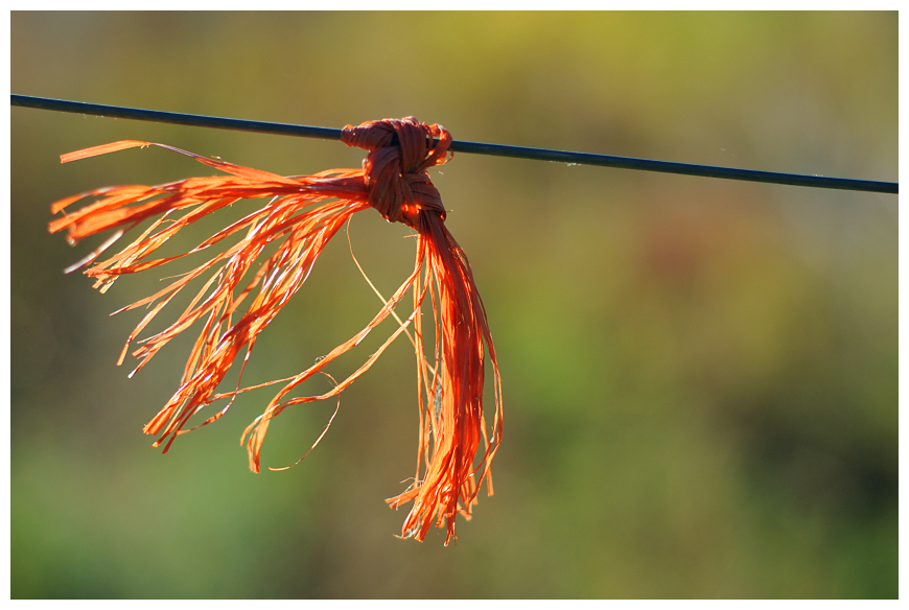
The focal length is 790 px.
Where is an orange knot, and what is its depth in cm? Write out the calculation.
Pixel: (400, 166)
Opposite edges: (385, 119), (419, 227)
Apparent size = √((419 − 385)² + (227 − 119)²) = 113 px
Physical size ≈ 2.7 cm
Depth = focal length × physical size ÷ apparent size = 790 × 2.7 ÷ 113 = 18.9 cm
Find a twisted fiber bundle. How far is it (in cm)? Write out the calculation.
Pixel: (287, 271)
Opposite edges: (65, 155), (500, 402)
Apparent size = √((500 − 65)² + (402 − 155)²) = 500 px
Physical size ≈ 12.8 cm
Depth = focal length × physical size ÷ apparent size = 790 × 12.8 ÷ 500 = 20.2 cm
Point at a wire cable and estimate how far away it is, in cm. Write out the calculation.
Pixel: (463, 149)
Opposite edges: (12, 99), (895, 187)
Apparent size = √((895 − 12)² + (187 − 99)²) = 887 px
Physical size ≈ 21.5 cm
Depth = focal length × physical size ÷ apparent size = 790 × 21.5 ÷ 887 = 19.1 cm
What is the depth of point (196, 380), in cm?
19.1
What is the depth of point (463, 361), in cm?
20.2
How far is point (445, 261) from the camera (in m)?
0.20
